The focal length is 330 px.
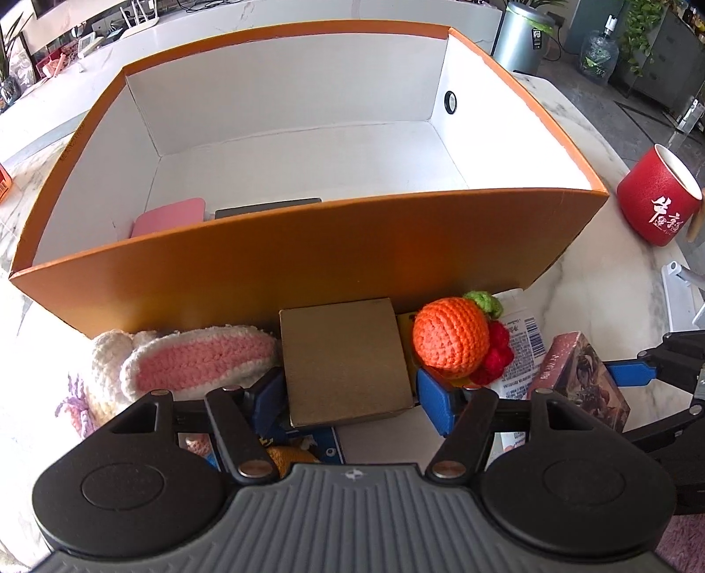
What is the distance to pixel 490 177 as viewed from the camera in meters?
0.232

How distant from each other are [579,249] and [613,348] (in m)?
0.096

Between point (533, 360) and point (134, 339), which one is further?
point (533, 360)

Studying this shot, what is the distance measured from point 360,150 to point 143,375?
0.836 feet

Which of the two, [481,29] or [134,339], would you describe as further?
[481,29]

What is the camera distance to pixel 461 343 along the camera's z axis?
0.149 metres

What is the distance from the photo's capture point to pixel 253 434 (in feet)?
0.241

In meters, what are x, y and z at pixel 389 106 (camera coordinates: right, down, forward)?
(0.036, -0.187, 0.286)

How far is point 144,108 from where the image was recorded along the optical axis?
8.61 inches

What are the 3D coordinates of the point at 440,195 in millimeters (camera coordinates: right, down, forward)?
(30, -35, 108)

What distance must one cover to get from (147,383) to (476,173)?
0.897 feet

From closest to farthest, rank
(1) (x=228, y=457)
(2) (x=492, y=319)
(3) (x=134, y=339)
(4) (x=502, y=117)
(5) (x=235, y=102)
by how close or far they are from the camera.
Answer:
(1) (x=228, y=457) < (3) (x=134, y=339) < (2) (x=492, y=319) < (4) (x=502, y=117) < (5) (x=235, y=102)

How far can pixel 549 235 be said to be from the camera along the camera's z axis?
0.475 ft

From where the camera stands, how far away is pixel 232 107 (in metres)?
0.253

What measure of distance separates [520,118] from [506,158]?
3.5 cm

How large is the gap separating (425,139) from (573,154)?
0.184 meters

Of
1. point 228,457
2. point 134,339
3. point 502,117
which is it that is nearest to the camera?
point 228,457

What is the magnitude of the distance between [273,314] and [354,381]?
0.053 m

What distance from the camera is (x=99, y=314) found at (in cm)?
13.1

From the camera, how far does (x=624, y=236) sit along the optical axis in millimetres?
263

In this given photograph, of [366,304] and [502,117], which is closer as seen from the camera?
[366,304]

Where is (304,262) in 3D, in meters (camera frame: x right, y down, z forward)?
(-0.019, -0.013, 0.128)

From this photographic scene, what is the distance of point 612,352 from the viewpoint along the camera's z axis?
0.673 ft
